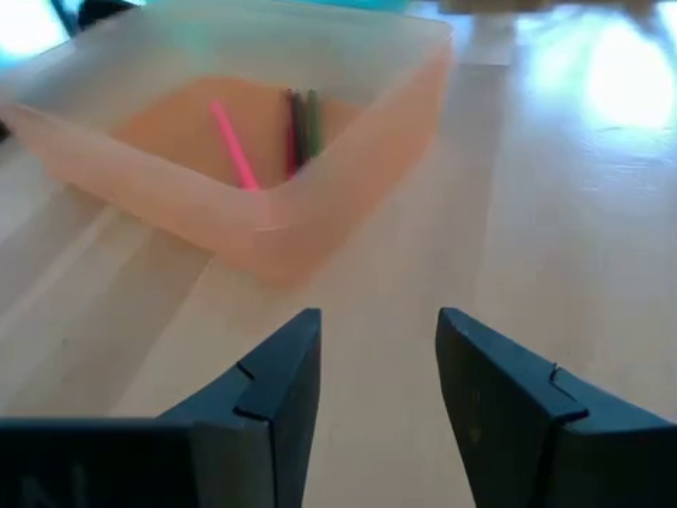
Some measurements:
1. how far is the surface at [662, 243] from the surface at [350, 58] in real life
I'd say 23 centimeters.
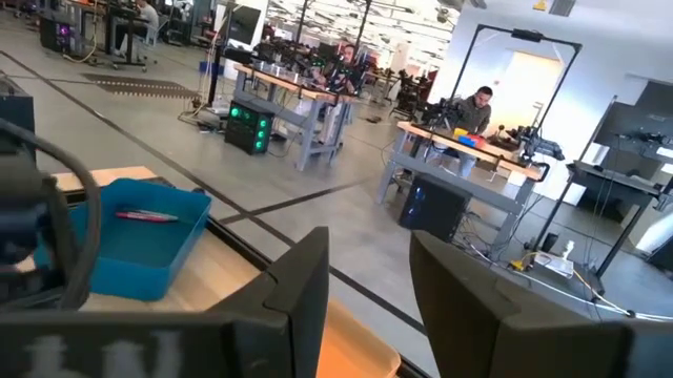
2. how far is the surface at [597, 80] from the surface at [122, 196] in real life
I'd say 569 centimeters.
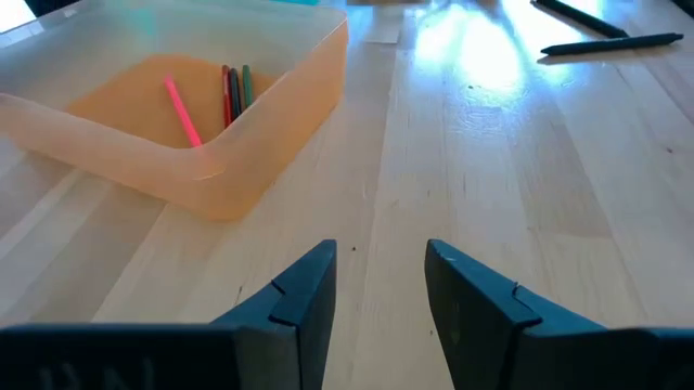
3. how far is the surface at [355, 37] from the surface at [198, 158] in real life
I'd say 29 centimeters.
